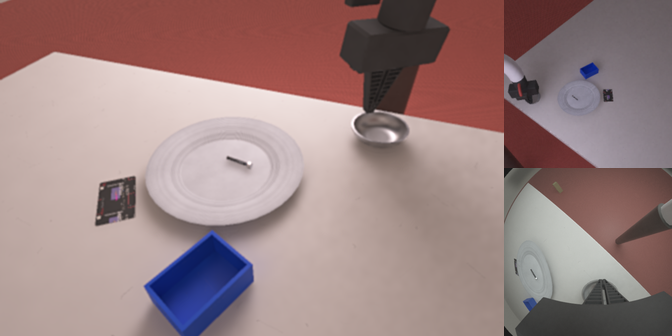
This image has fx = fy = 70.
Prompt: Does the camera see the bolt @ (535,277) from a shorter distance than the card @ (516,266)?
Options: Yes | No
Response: Yes

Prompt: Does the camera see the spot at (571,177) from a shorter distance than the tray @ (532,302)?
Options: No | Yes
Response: No

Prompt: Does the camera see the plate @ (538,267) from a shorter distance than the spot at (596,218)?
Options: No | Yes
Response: Yes

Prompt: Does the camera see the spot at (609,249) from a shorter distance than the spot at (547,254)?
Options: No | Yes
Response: No

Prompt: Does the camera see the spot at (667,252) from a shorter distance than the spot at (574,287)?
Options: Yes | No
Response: No

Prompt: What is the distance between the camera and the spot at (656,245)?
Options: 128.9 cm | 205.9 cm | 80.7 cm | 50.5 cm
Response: 80.7 cm

